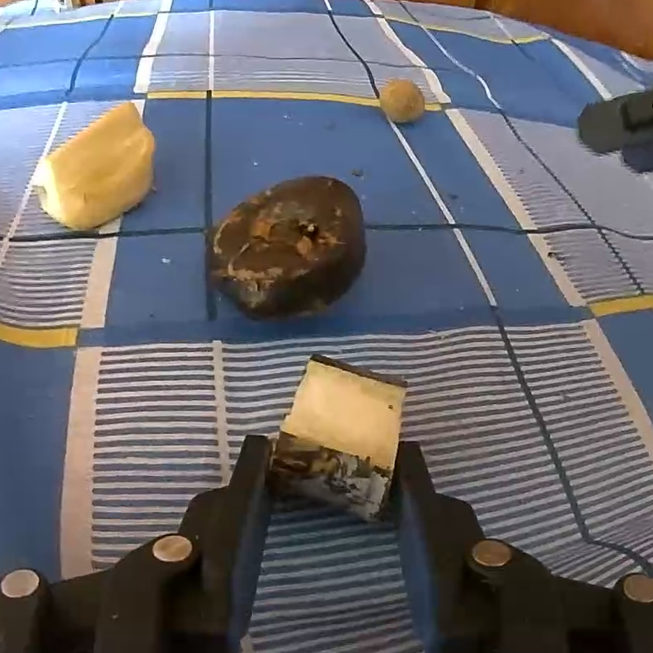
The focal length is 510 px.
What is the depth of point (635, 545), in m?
0.105
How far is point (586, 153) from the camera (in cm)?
26.9
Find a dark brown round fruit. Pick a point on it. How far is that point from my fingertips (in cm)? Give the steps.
Where the fingertips would meet: at (327, 454), depth ≈ 13.1 cm
Dark brown round fruit: at (288, 251), depth ≈ 13.9 cm
Forward = object depth - fingertip depth = 13.9 - 13.1 = 0.8 cm
Right of the fingertips ≈ -1.1 cm
Down from the fingertips ≈ -5.4 cm
Total distance = √(forward² + right² + down²) = √(0.8² + (-1.1)² + (-5.4)²) = 5.6 cm
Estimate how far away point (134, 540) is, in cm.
10.4
